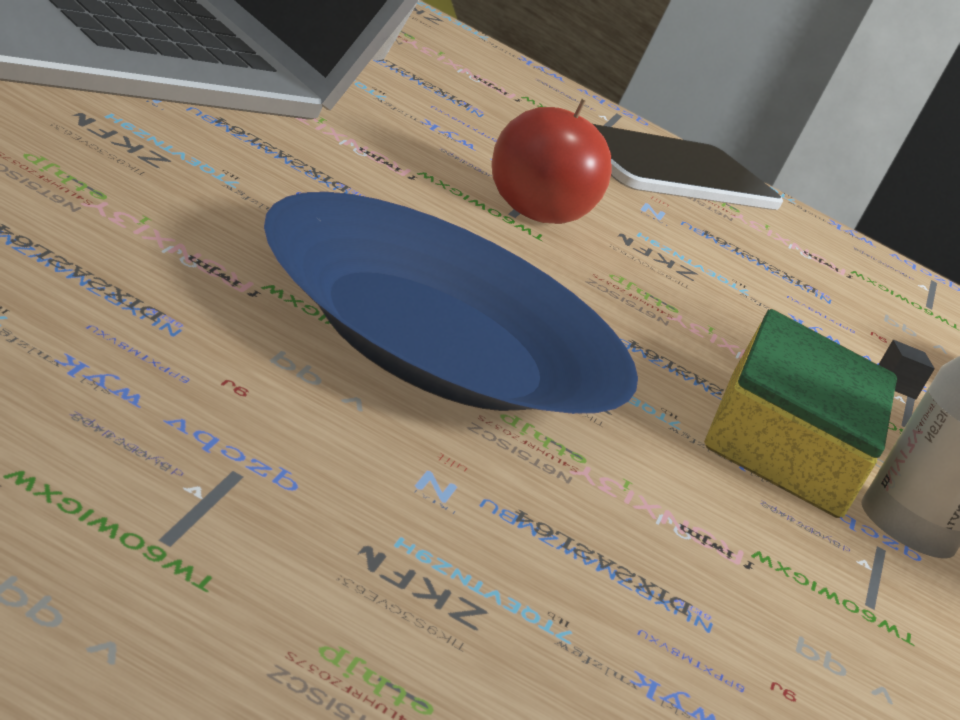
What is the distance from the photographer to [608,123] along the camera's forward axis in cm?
128.0

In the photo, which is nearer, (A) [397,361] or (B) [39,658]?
(B) [39,658]

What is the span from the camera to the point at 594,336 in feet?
2.936

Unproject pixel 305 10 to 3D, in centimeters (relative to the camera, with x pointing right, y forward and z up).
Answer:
(-9.0, 106.1, 17.9)

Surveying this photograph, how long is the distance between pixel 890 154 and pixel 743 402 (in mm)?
1521

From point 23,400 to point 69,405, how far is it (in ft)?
0.054

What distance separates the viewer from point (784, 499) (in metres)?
0.879

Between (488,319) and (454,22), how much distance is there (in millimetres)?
477

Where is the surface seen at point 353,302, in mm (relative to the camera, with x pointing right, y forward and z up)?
(-52, 851, 24)

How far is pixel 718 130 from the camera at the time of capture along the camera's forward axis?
3556 mm

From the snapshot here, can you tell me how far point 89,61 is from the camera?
3.081 feet

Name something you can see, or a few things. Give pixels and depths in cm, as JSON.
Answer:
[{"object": "sponge", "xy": [804, 414], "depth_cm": 87.3}, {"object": "block", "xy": [907, 368], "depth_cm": 106.3}]

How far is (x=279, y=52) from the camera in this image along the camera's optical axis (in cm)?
106.1

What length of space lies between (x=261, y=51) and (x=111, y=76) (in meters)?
0.137

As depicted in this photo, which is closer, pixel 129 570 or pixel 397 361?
pixel 129 570

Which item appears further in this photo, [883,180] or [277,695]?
[883,180]

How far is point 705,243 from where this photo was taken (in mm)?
1150

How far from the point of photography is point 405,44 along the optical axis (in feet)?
4.057
